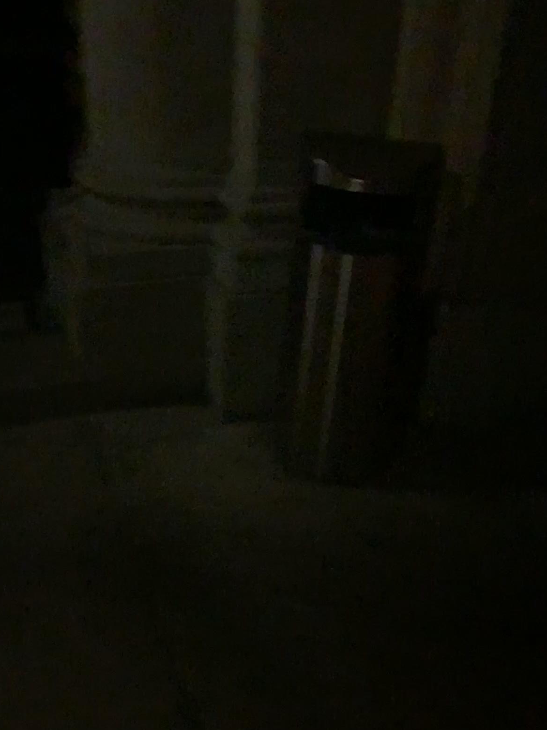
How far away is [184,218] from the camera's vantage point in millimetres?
2587

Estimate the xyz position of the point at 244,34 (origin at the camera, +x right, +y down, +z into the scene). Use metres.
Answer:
(-0.09, -1.00, 2.24)

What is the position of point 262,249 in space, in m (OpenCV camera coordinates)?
(-0.04, -0.38, 2.44)

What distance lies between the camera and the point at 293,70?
2372 millimetres

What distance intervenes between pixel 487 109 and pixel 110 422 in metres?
1.61

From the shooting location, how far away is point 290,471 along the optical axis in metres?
2.41

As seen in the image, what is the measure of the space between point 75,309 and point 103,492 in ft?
2.06

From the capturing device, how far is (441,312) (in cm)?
261

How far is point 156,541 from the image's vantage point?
2.13m

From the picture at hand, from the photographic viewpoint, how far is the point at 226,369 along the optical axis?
263 cm

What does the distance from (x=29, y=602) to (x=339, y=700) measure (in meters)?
0.80

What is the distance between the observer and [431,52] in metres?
2.26

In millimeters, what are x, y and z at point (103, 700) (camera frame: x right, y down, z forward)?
(-374, 737, 1676)

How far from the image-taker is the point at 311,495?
2.36 m

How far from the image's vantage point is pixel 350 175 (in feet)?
6.56
